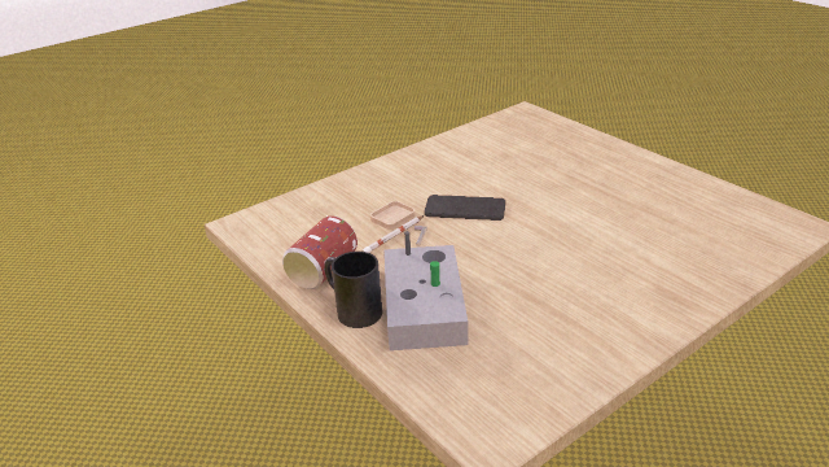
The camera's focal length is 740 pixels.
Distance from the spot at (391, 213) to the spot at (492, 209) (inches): 7.1 in
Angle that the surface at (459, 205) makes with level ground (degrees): 0°
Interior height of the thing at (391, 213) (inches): 0.3 in
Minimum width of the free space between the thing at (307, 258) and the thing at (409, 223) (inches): 0.6 in
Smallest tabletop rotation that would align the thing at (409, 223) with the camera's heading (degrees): 44°
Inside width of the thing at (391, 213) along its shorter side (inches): 2.0 in
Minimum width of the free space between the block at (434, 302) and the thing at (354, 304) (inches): 0.3 in
